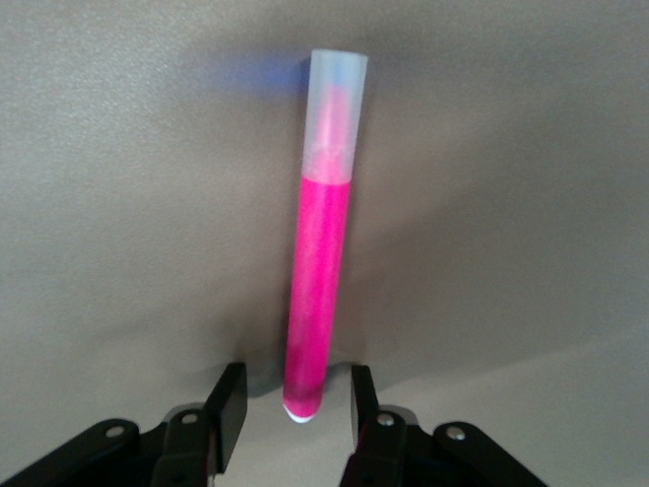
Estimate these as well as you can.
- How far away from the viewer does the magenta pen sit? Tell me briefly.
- Approximately 10.7 cm.
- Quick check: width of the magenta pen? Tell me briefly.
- Approximately 1.5 cm.
